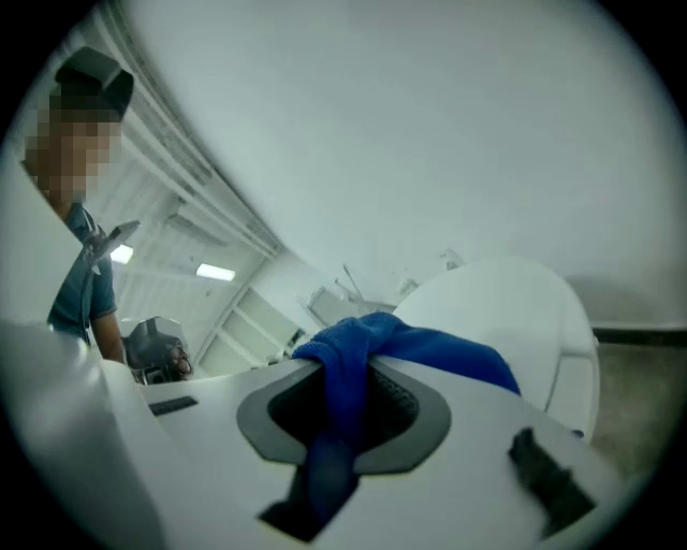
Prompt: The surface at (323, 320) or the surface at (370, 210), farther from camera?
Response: Farther: the surface at (323, 320)

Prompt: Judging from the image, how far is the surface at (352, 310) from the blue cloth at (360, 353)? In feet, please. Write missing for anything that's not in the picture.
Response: 2.2ft or so.

